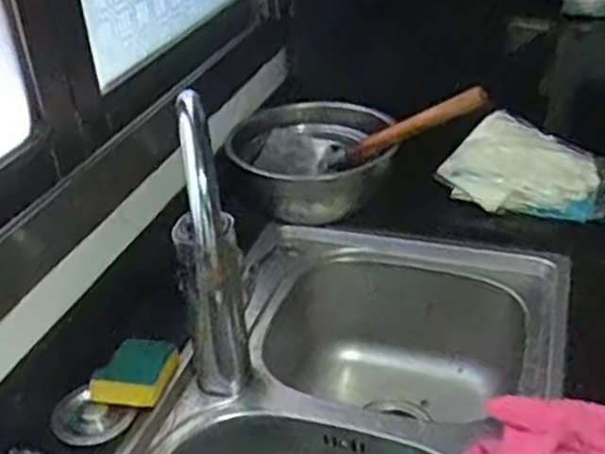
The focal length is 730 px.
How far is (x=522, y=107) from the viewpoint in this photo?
7.786 ft

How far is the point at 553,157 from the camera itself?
1.035 meters

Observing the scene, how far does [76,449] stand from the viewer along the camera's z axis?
710 millimetres

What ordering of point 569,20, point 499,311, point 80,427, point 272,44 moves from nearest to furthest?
point 80,427
point 499,311
point 272,44
point 569,20

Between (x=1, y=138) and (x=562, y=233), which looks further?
(x=562, y=233)

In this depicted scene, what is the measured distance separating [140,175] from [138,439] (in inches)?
18.62

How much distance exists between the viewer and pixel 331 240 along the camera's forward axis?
3.408 ft

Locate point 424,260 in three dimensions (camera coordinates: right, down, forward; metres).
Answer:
(0.163, 0.046, 0.991)

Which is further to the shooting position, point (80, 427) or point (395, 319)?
point (395, 319)

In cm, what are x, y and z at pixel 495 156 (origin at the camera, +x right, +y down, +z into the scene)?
(27.5, -10.1, 106.0)

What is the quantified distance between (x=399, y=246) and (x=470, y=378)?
202mm

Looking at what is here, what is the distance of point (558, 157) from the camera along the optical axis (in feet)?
3.399

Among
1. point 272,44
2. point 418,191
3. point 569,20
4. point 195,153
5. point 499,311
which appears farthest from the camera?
point 569,20

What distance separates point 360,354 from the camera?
1.056 metres

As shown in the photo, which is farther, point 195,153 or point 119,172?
point 119,172

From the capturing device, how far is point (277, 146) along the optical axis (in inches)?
45.68

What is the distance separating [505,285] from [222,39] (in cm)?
67.8

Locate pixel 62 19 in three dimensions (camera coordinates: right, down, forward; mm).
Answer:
(-267, -231, 815)

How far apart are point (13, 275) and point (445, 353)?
607 millimetres

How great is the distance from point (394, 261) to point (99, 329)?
0.411 meters

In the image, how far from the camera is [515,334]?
953 millimetres

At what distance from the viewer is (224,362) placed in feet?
2.672

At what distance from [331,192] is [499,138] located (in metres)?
0.265
